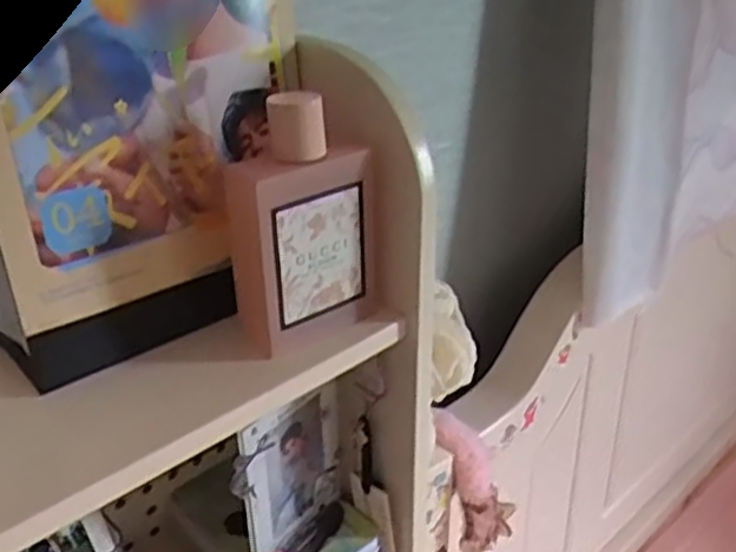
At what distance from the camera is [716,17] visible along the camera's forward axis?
77.1 cm

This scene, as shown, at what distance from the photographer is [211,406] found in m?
0.409

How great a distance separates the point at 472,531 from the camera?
0.673 m

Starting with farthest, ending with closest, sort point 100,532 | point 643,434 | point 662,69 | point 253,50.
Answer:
point 643,434
point 662,69
point 100,532
point 253,50

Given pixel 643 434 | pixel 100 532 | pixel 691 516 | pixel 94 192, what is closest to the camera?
pixel 94 192

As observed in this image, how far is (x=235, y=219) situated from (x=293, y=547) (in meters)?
0.227

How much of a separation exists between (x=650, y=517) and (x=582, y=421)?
1.008 feet

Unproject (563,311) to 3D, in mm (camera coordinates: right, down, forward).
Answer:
(177, 33, 713)

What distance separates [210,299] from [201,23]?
138 millimetres

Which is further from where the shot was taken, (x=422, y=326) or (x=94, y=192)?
(x=422, y=326)

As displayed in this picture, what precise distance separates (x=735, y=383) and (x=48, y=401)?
104.0 cm

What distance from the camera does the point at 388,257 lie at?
0.425 m

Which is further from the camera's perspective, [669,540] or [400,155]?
[669,540]

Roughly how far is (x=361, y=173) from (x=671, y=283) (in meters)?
0.590

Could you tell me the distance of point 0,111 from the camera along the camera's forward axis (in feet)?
1.087

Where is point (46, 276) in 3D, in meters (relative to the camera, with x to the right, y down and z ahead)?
(-0.148, 0.000, 0.362)

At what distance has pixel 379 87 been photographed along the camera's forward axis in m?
0.390

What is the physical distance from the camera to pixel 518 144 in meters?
0.798

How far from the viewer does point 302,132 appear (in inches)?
14.64

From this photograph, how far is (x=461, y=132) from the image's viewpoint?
0.682 m

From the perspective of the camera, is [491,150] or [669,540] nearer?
[491,150]

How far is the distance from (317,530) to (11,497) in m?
0.196

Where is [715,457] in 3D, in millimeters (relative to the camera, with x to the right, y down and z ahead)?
(528, 275, 1192)
